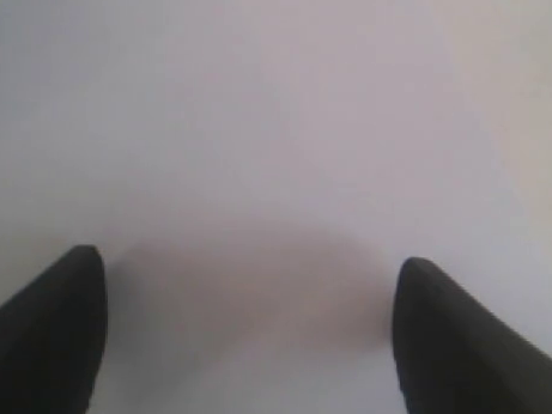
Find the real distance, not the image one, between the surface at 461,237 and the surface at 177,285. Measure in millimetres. 65 millimetres
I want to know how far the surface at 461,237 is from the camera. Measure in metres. 0.136 metres
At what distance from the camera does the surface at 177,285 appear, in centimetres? 13.2 centimetres
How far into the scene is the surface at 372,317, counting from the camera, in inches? 5.3 inches
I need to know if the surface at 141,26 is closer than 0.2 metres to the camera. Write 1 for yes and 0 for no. 1
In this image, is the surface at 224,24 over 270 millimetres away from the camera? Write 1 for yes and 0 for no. 0
